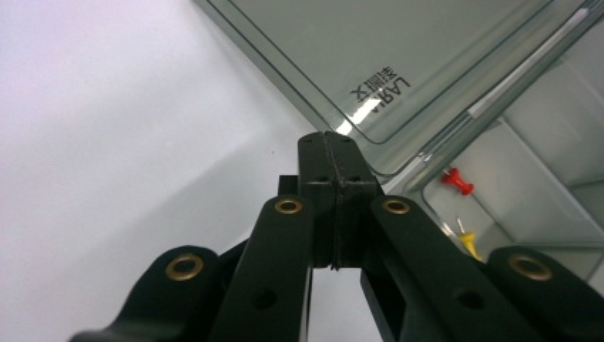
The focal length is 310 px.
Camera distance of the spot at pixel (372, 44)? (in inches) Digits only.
6
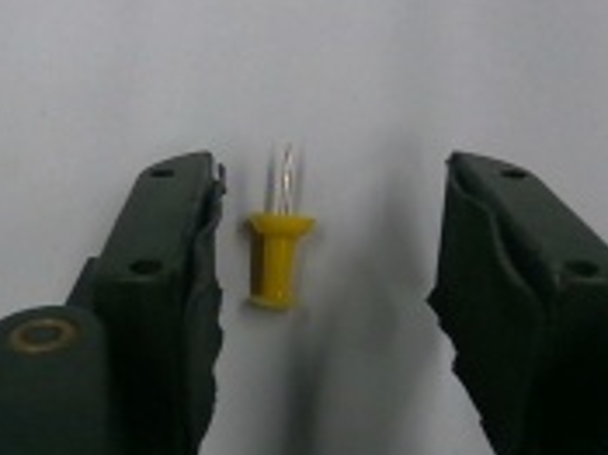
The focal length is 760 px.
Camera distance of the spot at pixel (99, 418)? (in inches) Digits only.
2
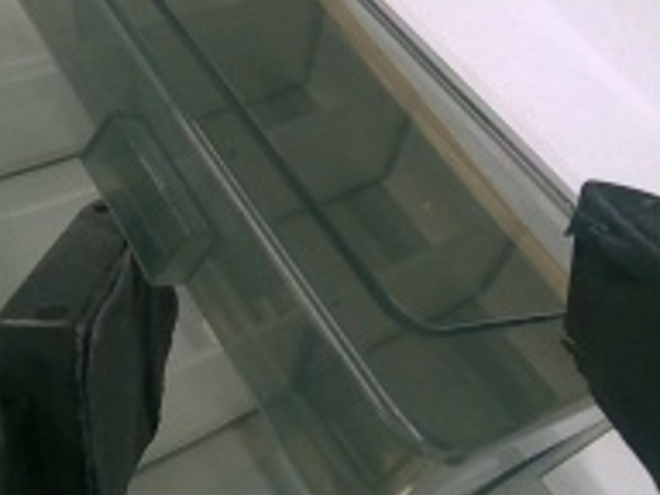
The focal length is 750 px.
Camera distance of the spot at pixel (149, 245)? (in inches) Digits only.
3
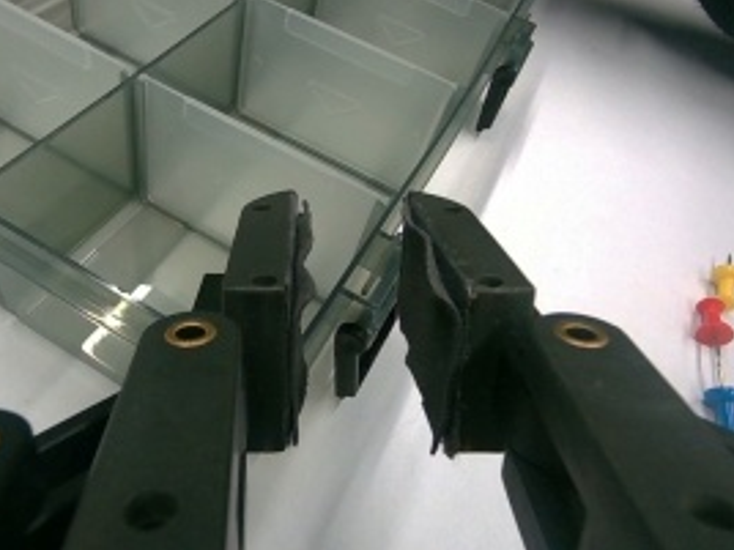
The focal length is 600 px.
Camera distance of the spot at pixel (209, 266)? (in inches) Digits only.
6
